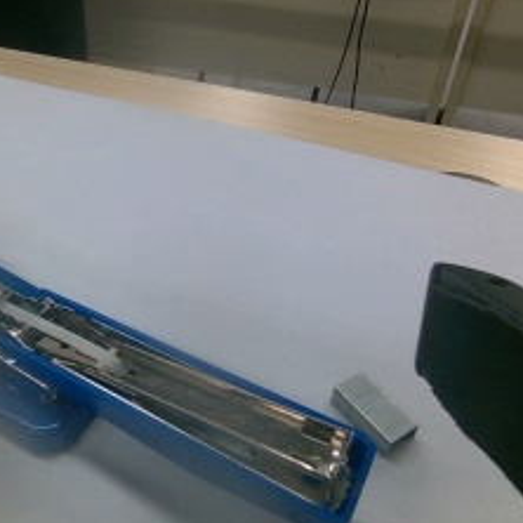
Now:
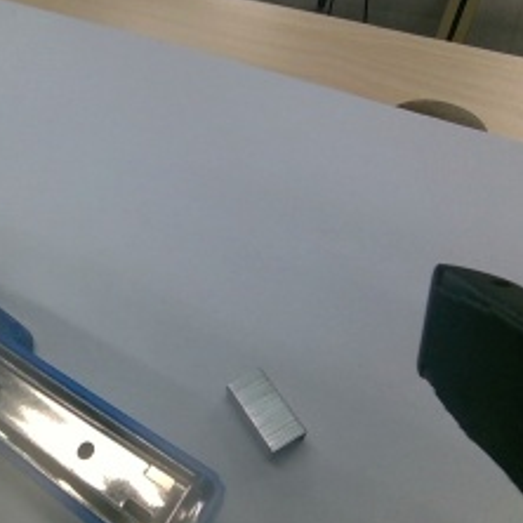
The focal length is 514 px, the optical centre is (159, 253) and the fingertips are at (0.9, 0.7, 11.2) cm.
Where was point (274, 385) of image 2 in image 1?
[379, 386]
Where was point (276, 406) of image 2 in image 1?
[385, 403]
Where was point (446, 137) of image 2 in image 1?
[462, 191]
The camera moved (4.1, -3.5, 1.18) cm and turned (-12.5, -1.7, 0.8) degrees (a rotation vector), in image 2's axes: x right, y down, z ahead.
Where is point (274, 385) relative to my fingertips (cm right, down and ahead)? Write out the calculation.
In image 1: (379, 386)
Lens distortion: small
Corrected for the turn = (379, 386) rotated by (12.5, 1.7, -0.8) degrees = (391, 269)
Parallax in x = 391 - 274 = 117 px
Pixels from centre = 391 - 159 = 232 px
Depth = (focal length × move right - pixels from centre × move ahead) / parallax = (514 × 4.1 - 232 × 1.18) / 117 = (2107.4 - 273.76) / 117 = 1833.64 / 117 = 15.7 cm
Right of the camera = (x - centre x) × depth / focal length = (274 - 159) × 15.7 / 514 = 3.5 cm
Down from the camera = (y - centre y) × depth / focal length = (385 - 253) × 15.7 / 514 = 4.0 cm
Offset = (right, down, depth) - fingertips = (3.5, 4.0, 15.7) - (0.9, 0.7, 11.2) = (2.6, 3.3, 4.5) cm
Is that point where the fingertips would close? no
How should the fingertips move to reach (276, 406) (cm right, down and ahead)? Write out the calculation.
In image 1: (385, 403)
Lens distortion: small
Corrected for the turn = (385, 403) rotated by (12.5, 1.7, -0.8) degrees = (396, 285)
Parallax in y = 285 - 406 = -121 px
Pixels from centre = 285 - 253 = 32 px
Depth = (focal length × move down - pixels from centre × move ahead) / parallax = (514 × (-3.5) - 32 × 1.18) / (-121) = (-1799 - 37.76) / (-121) = -1836.76 / (-121) = 15.2 cm
Right of the camera = (x - centre x) × depth / focal length = (276 - 159) × 15.2 / 514 = 3.5 cm
Down from the camera = (y - centre y) × depth / focal length = (406 - 253) × 15.2 / 514 = 4.5 cm
Offset = (right, down, depth) - fingertips = (3.5, 4.5, 15.2) - (0.9, 0.7, 11.2) = (2.6, 3.8, 4.0) cm
Is that point where the fingertips would close? no
